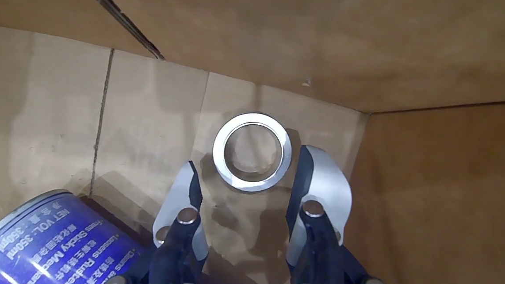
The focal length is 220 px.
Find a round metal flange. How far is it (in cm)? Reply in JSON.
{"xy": [239, 121], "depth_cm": 14.4}
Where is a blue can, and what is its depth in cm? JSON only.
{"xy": [47, 261], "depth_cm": 9.9}
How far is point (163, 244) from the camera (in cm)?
7.6
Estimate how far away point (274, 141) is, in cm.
16.2
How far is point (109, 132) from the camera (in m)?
0.15
